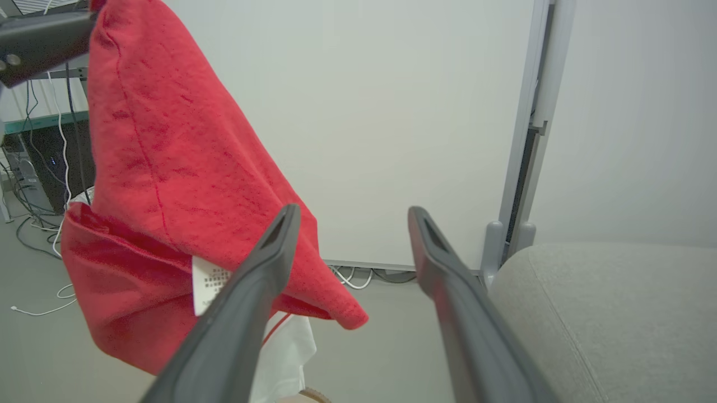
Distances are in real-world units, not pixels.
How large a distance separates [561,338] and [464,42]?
56.4cm

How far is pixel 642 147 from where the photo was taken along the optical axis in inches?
23.16

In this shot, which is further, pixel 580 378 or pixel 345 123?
pixel 345 123

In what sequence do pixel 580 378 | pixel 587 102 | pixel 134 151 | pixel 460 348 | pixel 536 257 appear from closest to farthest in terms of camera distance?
pixel 460 348 → pixel 134 151 → pixel 580 378 → pixel 536 257 → pixel 587 102

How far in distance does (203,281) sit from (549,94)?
724mm

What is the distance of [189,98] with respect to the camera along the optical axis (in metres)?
0.137

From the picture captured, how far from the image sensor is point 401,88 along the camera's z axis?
63.0cm

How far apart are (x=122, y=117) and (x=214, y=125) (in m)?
0.040

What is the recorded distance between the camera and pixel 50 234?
118.3 cm

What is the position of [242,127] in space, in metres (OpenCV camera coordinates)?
(-0.064, -0.041, 0.152)

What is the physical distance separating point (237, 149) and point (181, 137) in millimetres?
27

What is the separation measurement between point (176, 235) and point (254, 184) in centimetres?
4.3

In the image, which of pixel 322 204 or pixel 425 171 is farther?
pixel 322 204

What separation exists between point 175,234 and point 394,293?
770mm

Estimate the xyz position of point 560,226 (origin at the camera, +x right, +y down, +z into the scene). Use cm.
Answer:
(53.1, 7.1, 69.7)

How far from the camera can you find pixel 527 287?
0.382 m

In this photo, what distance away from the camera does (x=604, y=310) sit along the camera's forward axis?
0.295 m

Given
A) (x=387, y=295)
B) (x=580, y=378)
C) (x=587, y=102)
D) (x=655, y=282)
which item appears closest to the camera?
(x=580, y=378)

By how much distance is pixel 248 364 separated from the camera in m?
0.064

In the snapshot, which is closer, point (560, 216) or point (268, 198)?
point (268, 198)

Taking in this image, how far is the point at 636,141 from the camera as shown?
0.586 metres

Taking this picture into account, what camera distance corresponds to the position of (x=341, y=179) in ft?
2.453

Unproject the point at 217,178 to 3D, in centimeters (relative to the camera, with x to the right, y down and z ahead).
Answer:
(-7.0, -1.1, 13.8)
